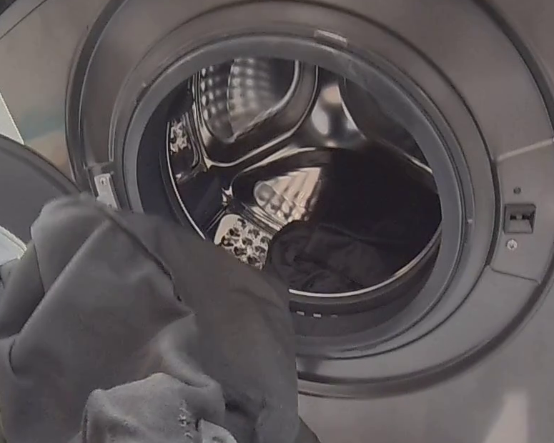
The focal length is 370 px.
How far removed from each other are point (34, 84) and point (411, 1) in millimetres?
350

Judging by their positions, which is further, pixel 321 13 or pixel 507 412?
pixel 507 412

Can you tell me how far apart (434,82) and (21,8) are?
0.357 meters

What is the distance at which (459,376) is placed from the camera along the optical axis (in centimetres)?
33.5

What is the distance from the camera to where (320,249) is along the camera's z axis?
1.587 ft

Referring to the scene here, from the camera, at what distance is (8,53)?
30.6 cm

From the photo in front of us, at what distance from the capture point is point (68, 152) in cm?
35.6

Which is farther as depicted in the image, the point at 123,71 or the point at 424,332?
the point at 424,332

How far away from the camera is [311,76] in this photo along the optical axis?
0.524m

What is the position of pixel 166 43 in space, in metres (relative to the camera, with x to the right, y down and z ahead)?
(-0.080, -0.140, 0.263)

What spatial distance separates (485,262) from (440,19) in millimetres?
174

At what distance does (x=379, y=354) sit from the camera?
36.9cm

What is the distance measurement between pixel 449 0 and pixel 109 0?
23.9 cm

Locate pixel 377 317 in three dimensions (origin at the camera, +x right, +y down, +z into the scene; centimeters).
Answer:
(10.1, 9.3, 36.6)

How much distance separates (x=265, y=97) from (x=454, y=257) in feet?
1.263

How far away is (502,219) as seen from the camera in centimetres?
25.4

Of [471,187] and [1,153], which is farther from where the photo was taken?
[1,153]

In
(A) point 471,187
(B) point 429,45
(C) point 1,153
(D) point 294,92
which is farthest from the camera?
(D) point 294,92

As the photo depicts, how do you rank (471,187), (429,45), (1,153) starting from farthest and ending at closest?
(1,153) → (471,187) → (429,45)

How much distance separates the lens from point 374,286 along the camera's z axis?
1.363ft

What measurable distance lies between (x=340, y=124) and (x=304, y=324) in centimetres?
30.2

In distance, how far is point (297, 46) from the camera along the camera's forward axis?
23.5 centimetres

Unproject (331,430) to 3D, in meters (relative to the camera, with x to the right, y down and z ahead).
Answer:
(0.083, 0.275, 0.464)
